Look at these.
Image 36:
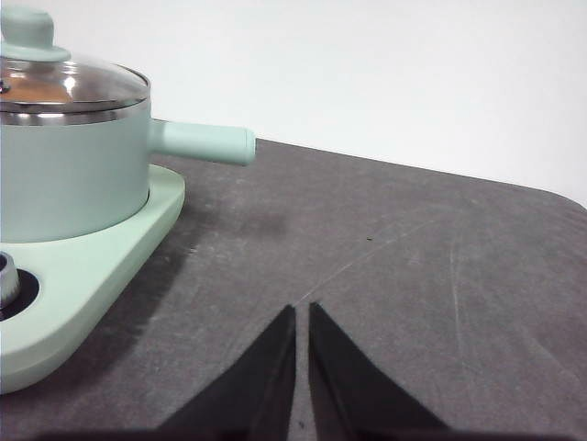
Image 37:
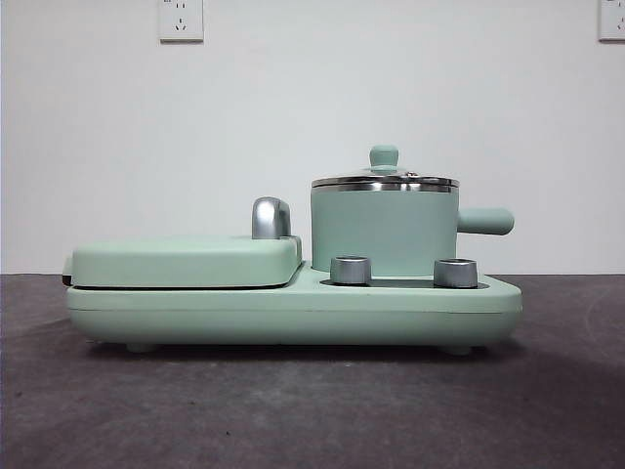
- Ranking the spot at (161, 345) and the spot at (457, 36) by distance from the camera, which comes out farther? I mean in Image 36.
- The spot at (457, 36)
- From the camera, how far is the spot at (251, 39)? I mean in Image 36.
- 66.0 cm
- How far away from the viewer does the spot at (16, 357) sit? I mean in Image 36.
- 19.9 cm
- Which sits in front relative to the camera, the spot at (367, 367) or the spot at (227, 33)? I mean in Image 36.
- The spot at (367, 367)
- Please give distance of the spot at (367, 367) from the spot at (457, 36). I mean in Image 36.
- 67.9 cm
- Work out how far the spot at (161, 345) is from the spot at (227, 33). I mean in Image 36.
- 53.4 cm
